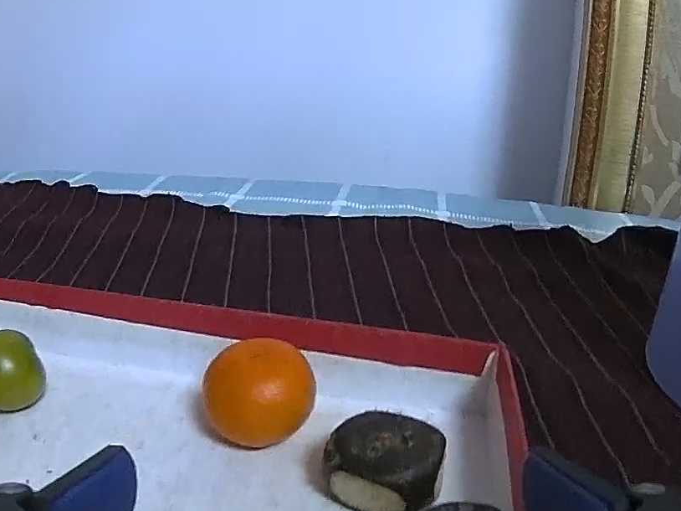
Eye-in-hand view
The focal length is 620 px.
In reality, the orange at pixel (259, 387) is 4.2 centimetres wide.
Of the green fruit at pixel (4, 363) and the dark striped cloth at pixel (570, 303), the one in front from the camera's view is the green fruit.
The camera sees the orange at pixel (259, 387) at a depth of 22.2 centimetres.
